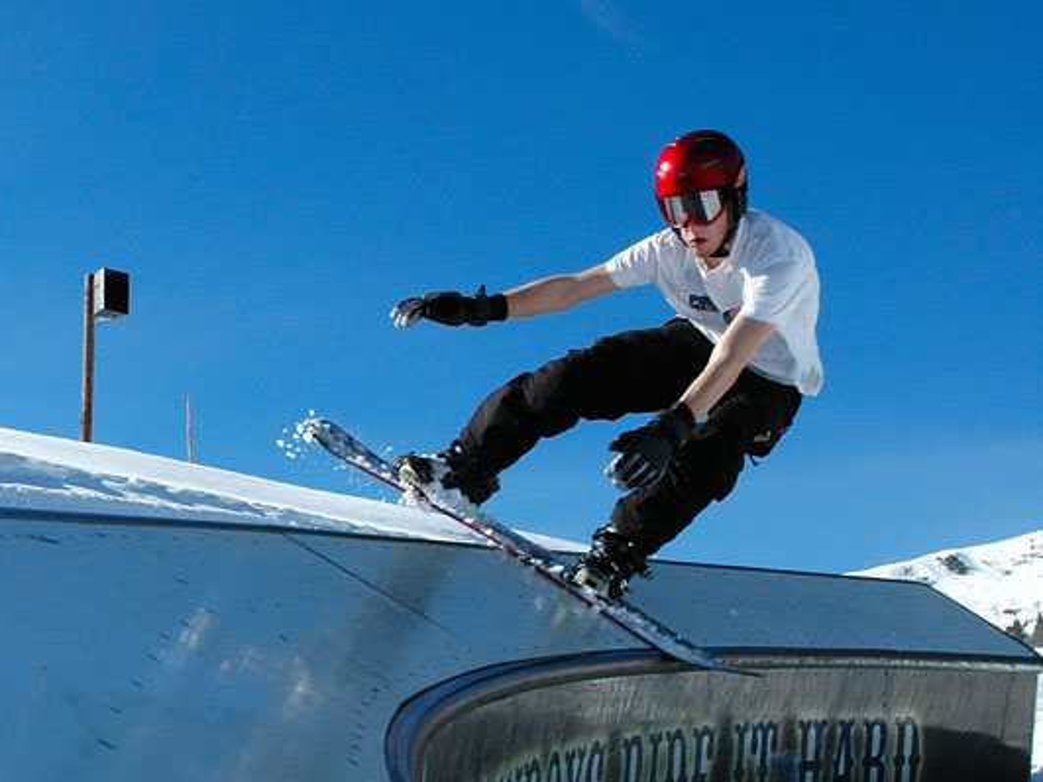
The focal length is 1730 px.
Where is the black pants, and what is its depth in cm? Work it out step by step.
Location: (637, 391)
Edge pixels: (480, 407), (782, 435)
Span in pixels = √((782 − 480)² + (435 − 407)²) = 303 px
True span ≈ 85.7 cm
Depth = focal length × true span ÷ span in pixels = 1730 × 85.7 ÷ 303 = 489.3 cm
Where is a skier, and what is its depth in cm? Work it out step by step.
Location: (653, 370)
Edge pixels: (480, 503), (782, 224)
Span in pixels = √((782 − 480)² + (503 − 224)²) = 411 px
True span ≈ 112.5 cm
Depth = focal length × true span ÷ span in pixels = 1730 × 112.5 ÷ 411 = 473.5 cm
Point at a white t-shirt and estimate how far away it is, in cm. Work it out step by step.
Location: (743, 289)
Edge pixels: (637, 242), (814, 327)
Span in pixels = √((814 − 637)² + (327 − 242)²) = 196 px
True span ≈ 53.7 cm
Depth = focal length × true span ÷ span in pixels = 1730 × 53.7 ÷ 196 = 474.0 cm
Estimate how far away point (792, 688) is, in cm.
488.0
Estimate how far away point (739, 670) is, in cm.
466.7
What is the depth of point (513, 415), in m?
4.90
